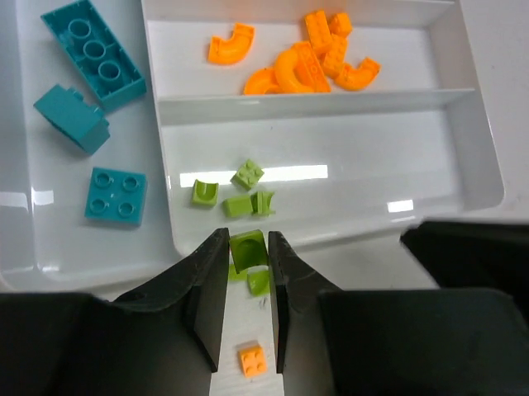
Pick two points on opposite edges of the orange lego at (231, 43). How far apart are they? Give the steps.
Actual span ≈ 3.0 cm
Opposite edges: (210, 40), (250, 47)
Apparent span = √((250 - 210)² + (47 - 40)²) = 41 px
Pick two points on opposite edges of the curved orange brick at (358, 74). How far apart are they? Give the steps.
Actual span ≈ 2.7 cm
Opposite edges: (344, 65), (370, 82)
Apparent span = √((370 - 344)² + (82 - 65)²) = 31 px
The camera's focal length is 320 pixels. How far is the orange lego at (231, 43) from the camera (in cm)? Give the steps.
Distance = focal length × actual span / apparent span = 320 × 3.0 / 41 = 23.4 cm
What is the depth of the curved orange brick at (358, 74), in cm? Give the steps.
Distance = focal length × actual span / apparent span = 320 × 2.7 / 31 = 27.9 cm
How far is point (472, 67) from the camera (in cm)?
27.4
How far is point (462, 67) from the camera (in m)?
0.282
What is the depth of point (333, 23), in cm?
26.5
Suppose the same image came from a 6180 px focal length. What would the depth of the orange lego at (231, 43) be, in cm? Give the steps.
Distance = focal length × actual span / apparent span = 6180 × 3.0 / 41 = 452.2 cm
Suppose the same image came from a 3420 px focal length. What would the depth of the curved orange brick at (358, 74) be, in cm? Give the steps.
Distance = focal length × actual span / apparent span = 3420 × 2.7 / 31 = 297.9 cm
